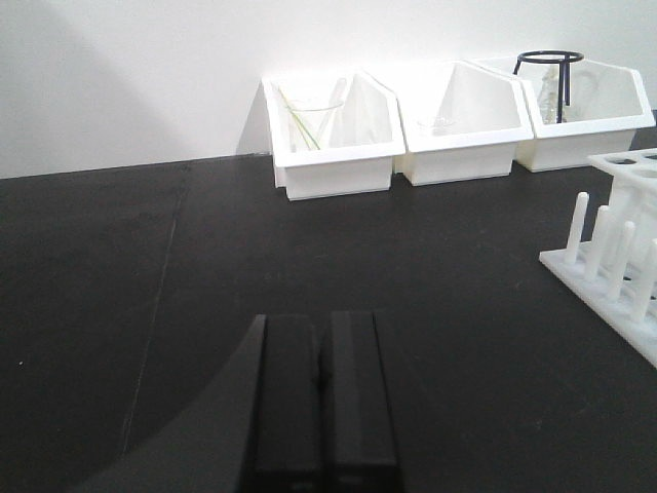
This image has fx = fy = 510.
Is pixel (169,389) at a shallower depth than pixel (203,99)? Write 1 for yes and 0 for no.
Answer: 1
I'd like to know the distance between pixel (169,389) and pixel (79,59). Report lengths in inches. Tell me briefly.
Answer: Close to 21.9 inches.
Please determine how far apart pixel (451,92) and pixel (626,310) are. Report lengths in inches. Tell me briefly.
Answer: Close to 19.3 inches.
When you look at this photo, can you tell me which of the two, pixel (626,310) or pixel (451,92), is positioned farther away from the camera that took it? Answer in a sentence.
Answer: It's pixel (451,92).
How far away does pixel (118,15) sit from the point where this was shot? Report lengths in inches. Tell me briefly.
Answer: Estimated at 27.7 inches.
how far between pixel (203,99) and pixel (439,362)
Report lengths in inches. Tell me briefly.
Answer: Looks like 22.2 inches.
From the camera, how far is pixel (79,59)? Report lengths in inches. Tell me briefly.
Answer: About 28.4 inches from the camera.
What distance is pixel (439,362) from the camera at? Report lengths in inches. Answer in a sentence.
Answer: Pixel (439,362) sits about 14.3 inches away.
